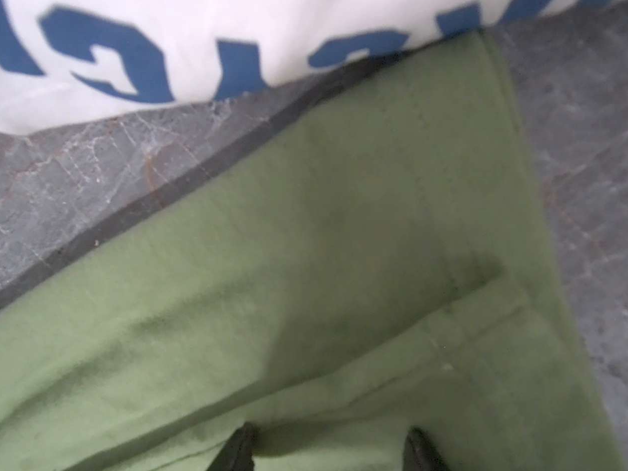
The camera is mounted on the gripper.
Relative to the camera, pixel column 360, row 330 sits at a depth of 3.6 in.
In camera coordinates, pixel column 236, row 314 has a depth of 3.9 in.
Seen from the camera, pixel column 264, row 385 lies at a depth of 3.9 in.
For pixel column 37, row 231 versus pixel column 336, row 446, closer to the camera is pixel column 336, row 446.
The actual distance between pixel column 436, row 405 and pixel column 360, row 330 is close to 1.1 in.
